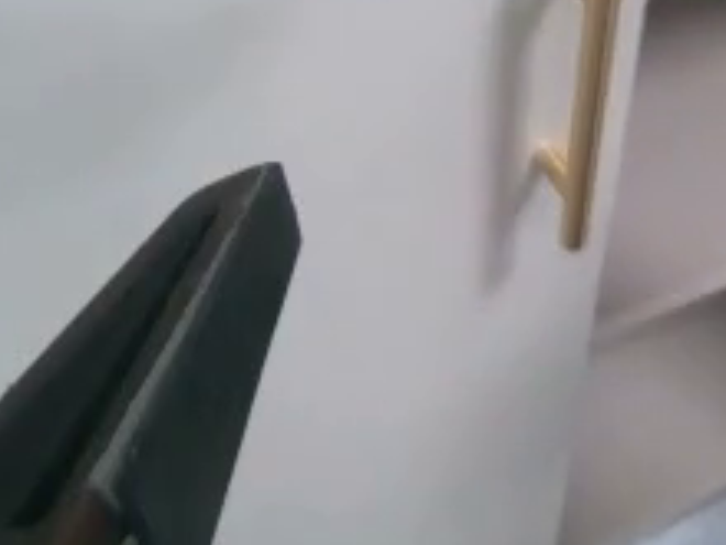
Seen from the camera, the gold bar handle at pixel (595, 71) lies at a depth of 373 mm.
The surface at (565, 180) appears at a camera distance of 422 mm.
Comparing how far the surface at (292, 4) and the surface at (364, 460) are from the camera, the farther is the surface at (364, 460).
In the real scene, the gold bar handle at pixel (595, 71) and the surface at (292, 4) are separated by 107 mm, point to point.
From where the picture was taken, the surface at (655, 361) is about 896 mm away.
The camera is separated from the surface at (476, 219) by 459 mm.
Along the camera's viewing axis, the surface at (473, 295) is 499 mm out.
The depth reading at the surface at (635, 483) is 828 mm.
